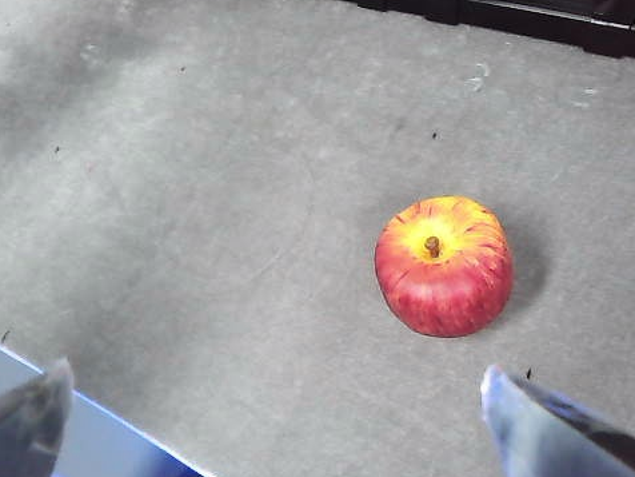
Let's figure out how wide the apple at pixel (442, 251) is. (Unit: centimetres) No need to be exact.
About 7 cm.
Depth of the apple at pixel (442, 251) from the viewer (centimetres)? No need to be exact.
About 30 cm.
